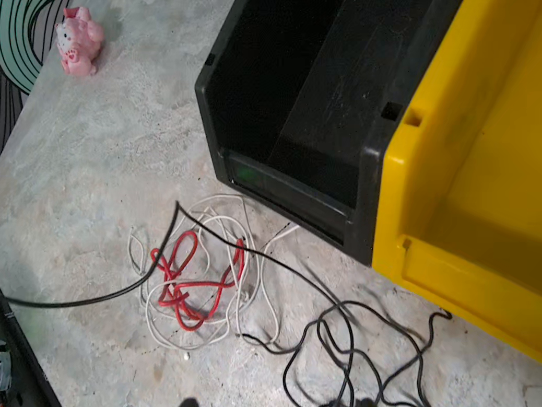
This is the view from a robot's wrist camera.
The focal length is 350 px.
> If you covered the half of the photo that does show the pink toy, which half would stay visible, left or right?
Right.
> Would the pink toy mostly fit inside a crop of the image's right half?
No.
